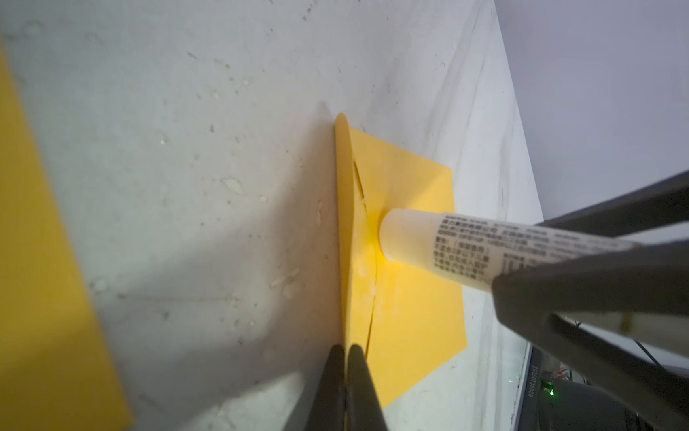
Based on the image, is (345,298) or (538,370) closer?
(345,298)

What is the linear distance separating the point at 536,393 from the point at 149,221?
1.100ft

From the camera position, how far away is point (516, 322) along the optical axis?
8.3 centimetres

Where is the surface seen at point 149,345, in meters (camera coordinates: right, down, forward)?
(-0.044, 0.028, 0.063)

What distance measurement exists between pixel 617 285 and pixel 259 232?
0.09m

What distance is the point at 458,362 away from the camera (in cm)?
16.9

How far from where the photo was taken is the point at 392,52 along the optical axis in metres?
0.15

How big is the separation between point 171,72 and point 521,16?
1.631 feet

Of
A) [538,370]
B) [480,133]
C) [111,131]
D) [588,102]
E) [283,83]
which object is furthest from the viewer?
[588,102]

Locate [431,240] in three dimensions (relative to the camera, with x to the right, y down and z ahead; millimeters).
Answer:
(34, 9, 105)

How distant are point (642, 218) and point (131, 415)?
13.6cm

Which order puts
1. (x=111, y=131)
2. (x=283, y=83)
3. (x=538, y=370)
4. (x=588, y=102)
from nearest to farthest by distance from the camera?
(x=111, y=131) → (x=283, y=83) → (x=538, y=370) → (x=588, y=102)

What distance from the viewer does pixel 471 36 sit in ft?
0.86

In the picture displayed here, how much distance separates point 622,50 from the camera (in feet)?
1.12

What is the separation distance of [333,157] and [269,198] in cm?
3.4

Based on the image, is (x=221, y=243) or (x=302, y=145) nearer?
(x=221, y=243)

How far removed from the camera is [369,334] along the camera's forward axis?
4.44 inches

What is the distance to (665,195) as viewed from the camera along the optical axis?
71 millimetres

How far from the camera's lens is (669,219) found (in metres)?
0.07

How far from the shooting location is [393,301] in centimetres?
12.5

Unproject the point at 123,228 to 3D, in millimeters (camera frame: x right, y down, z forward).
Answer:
(-49, 3, 61)

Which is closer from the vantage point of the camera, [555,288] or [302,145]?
[555,288]

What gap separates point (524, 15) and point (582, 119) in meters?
0.17
